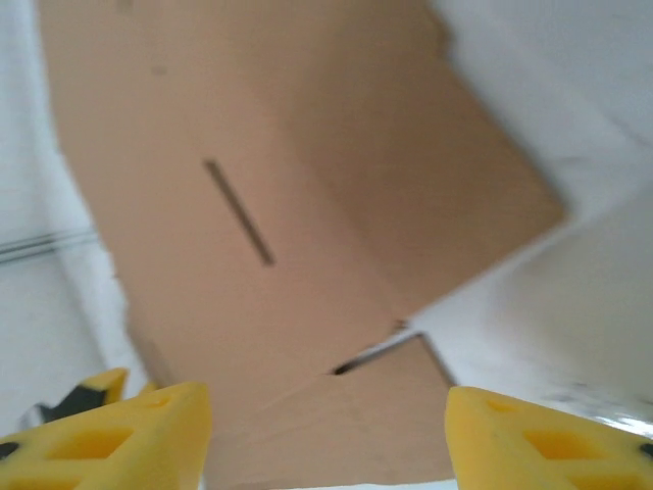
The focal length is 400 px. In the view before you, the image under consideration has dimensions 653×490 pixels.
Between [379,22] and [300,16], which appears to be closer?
[379,22]

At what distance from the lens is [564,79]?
0.079m

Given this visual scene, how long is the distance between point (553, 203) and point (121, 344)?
1.943 feet

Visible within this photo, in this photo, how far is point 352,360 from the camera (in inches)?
6.26

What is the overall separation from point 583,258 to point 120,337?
58.3 cm

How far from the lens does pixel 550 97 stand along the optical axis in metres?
0.082

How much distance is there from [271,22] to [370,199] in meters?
0.072

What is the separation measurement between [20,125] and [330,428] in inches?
27.47

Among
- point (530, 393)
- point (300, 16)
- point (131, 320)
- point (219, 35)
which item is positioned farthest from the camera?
point (131, 320)

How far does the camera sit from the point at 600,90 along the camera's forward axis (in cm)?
7.5

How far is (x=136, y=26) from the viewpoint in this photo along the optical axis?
0.733 ft

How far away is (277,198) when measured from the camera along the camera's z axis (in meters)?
0.167

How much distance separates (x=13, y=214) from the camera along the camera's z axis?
763mm

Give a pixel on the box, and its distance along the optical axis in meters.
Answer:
(255, 153), 0.170 meters

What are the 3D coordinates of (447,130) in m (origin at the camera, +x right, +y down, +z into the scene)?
(0.031, -0.030, 0.101)

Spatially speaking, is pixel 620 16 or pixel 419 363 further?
pixel 419 363

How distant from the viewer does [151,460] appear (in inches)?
2.56

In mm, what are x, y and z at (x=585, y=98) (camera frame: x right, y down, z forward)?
(51, -29, 78)
